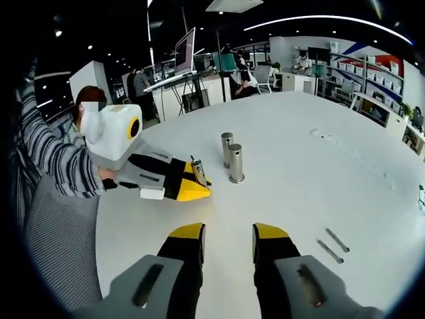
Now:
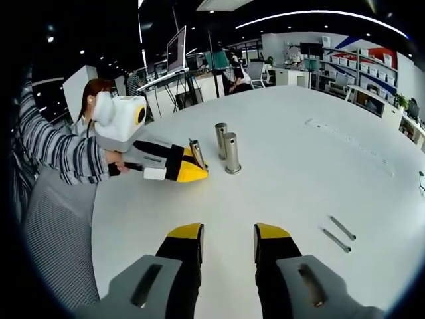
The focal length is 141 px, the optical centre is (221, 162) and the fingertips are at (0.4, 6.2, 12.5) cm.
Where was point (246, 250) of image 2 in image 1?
[245, 253]
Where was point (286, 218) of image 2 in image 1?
[285, 227]
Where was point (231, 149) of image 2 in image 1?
[235, 160]
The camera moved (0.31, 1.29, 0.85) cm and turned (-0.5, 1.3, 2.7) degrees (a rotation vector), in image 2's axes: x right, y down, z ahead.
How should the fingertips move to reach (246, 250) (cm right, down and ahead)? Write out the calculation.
In image 1: (245, 253)
Lens distortion: too large to triangulate
Estimated depth ~ 13.3 cm
Right of the camera ~ 2.8 cm
Down from the camera ~ 9.7 cm
Offset = (right, down, depth) - fingertips = (2.8, 9.7, 13.3) - (0.4, 6.2, 12.5) = (2.4, 3.5, 0.8) cm
Would closing now pinch that exact spot? no
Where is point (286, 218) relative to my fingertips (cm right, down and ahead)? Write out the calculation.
In image 1: (285, 227)
Lens distortion: too large to triangulate
Estimated depth ~ 15.3 cm
Right of the camera ~ 8.2 cm
Down from the camera ~ 7.0 cm
Offset = (right, down, depth) - fingertips = (8.2, 7.0, 15.3) - (0.4, 6.2, 12.5) = (7.8, 0.8, 2.8) cm
Would closing now pinch that exact spot? no
